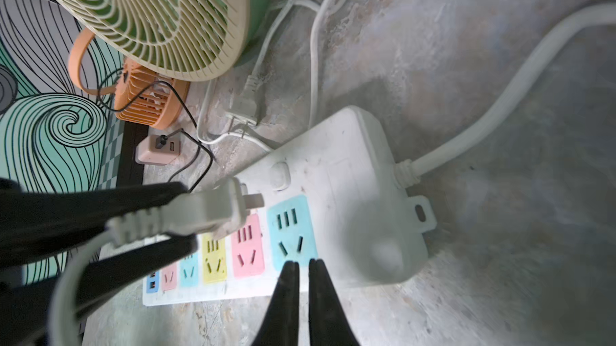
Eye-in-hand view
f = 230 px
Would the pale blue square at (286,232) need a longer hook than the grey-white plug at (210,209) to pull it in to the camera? yes
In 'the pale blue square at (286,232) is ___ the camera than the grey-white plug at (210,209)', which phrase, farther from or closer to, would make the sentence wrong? closer to
